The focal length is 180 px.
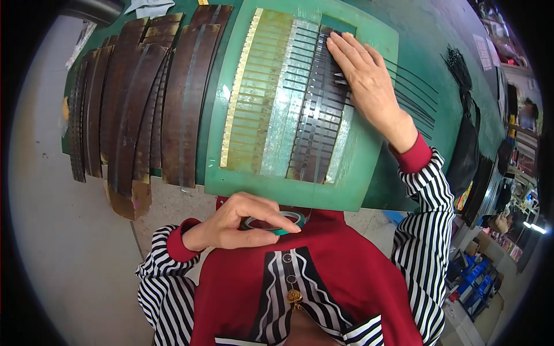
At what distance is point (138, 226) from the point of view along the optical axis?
1025 millimetres

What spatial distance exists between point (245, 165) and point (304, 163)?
94 mm

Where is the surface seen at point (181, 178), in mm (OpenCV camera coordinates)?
(-161, 6, 258)

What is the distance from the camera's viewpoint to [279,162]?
0.280m

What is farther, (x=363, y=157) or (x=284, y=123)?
(x=363, y=157)

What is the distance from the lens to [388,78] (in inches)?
7.81

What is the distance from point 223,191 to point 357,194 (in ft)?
0.811

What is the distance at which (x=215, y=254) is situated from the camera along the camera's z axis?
22.3cm

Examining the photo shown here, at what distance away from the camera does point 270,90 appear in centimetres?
23.5

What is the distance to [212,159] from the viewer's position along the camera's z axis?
25.8cm

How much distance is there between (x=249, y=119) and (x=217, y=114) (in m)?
0.050

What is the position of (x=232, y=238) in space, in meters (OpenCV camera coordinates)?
(-0.052, 0.069, 0.179)

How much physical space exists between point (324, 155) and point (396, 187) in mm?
196

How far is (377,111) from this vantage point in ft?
0.672

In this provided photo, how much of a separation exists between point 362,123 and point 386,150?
7.8 centimetres

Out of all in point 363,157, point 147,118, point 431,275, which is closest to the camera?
point 431,275

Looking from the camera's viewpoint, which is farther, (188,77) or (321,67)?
(321,67)

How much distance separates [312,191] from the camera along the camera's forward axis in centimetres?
30.6

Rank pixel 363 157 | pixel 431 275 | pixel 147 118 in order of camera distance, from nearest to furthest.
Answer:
pixel 431 275
pixel 147 118
pixel 363 157

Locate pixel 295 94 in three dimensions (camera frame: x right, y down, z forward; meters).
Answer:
(0.021, -0.120, 0.246)

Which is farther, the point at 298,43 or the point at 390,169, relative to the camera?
the point at 390,169

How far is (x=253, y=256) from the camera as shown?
0.205 meters

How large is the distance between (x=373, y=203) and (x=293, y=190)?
0.187 m
